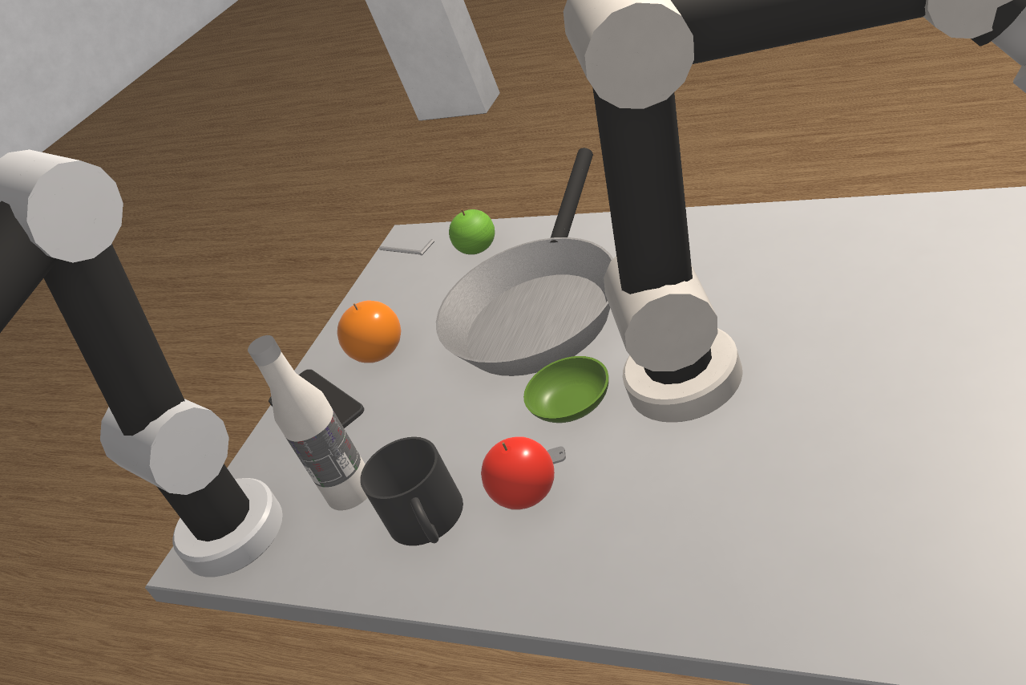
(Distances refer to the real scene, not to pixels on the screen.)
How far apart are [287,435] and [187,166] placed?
292.2 cm

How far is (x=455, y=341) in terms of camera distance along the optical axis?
1.518 metres

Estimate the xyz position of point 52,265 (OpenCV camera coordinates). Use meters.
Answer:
(-0.440, -0.074, 1.148)

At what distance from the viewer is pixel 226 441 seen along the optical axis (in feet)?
4.300

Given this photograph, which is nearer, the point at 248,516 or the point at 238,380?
the point at 248,516

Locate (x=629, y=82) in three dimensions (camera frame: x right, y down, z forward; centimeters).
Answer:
(10.3, -23.1, 106.5)

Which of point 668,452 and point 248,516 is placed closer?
point 668,452

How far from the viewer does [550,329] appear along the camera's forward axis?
4.921ft

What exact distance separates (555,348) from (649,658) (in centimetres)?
42.7

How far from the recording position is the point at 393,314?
1.560 m

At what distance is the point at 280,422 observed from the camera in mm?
1304

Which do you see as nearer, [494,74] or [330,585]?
[330,585]

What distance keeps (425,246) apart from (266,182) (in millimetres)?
2105

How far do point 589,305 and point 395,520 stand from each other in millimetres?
400

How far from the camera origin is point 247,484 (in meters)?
1.419

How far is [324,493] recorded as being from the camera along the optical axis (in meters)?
1.371

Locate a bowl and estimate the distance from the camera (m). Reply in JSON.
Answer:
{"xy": [567, 389], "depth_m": 1.401}

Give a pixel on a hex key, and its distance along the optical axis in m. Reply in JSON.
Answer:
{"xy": [409, 251], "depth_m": 1.757}

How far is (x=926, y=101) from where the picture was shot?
2839mm
